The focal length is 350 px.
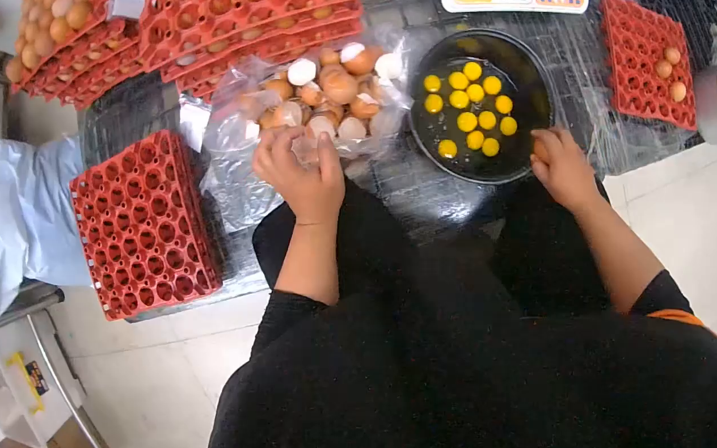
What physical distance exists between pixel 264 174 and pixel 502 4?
1.726 feet

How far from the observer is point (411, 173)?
60.7 cm

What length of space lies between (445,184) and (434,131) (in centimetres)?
9.6

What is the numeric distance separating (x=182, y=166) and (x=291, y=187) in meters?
0.337

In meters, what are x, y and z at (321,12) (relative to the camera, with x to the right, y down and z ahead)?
(-0.055, -0.259, 0.373)

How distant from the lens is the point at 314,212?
370 mm

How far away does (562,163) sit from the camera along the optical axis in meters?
0.400

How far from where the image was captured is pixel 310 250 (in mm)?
370

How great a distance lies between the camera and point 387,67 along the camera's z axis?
0.465m

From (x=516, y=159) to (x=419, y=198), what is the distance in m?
0.198

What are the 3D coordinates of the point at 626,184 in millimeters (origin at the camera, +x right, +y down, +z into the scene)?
(683, -95, 698)

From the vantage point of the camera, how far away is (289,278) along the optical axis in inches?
14.51

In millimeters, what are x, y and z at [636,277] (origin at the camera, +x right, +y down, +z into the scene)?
(332, 71, 320)

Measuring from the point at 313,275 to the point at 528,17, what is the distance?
0.647 metres

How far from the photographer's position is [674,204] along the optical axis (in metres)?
0.721

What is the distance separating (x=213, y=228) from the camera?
0.628 meters

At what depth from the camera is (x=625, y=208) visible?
2.403ft
